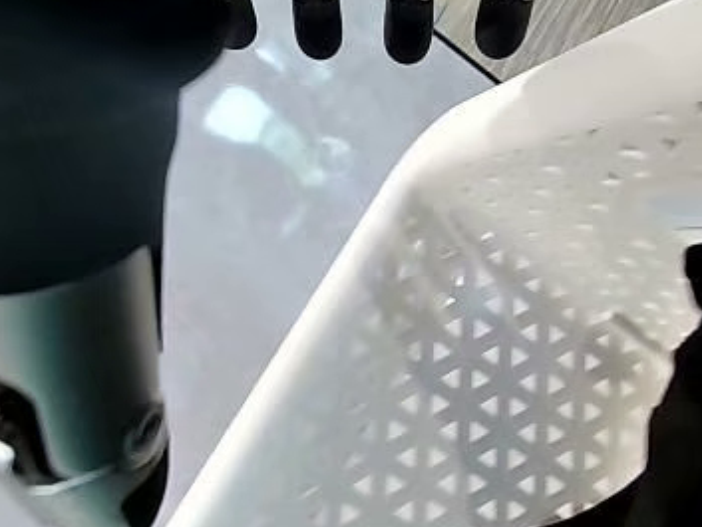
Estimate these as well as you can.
[request] What's the camera's distance to the point at (x=669, y=174) (inches)?
[reply] Roughly 4.9 inches.
[request] So how far is the point at (x=669, y=174) from the point at (x=140, y=488) (inches)?
[reply] Roughly 4.4 inches.
[request] camera distance: the point at (x=321, y=74) less than the point at (x=6, y=388)?
[reply] No.
[request] what depth is the point at (x=140, y=488) at
Answer in inches.
[reply] Roughly 3.8 inches.
